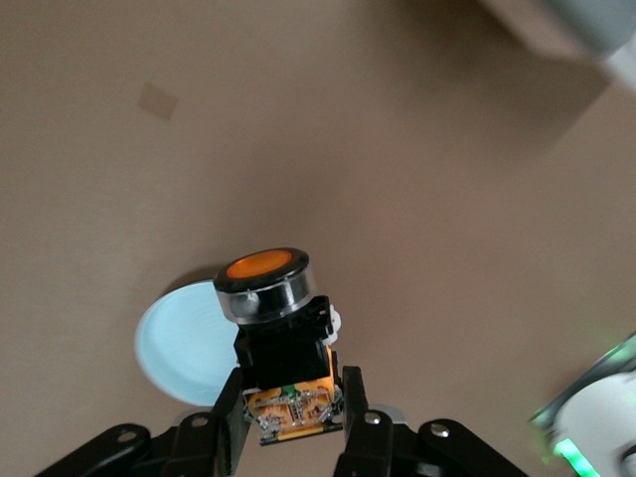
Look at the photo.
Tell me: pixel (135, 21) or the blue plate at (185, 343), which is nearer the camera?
Looks like pixel (135, 21).
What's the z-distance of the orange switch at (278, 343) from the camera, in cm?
The orange switch at (278, 343) sits about 13.9 cm away.
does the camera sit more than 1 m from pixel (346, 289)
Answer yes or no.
no
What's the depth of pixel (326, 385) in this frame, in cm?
Depth: 14.2 cm.
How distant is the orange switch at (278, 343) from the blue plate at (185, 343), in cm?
It's about 35.8 cm.
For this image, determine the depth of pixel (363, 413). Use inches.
Around 4.7 in.
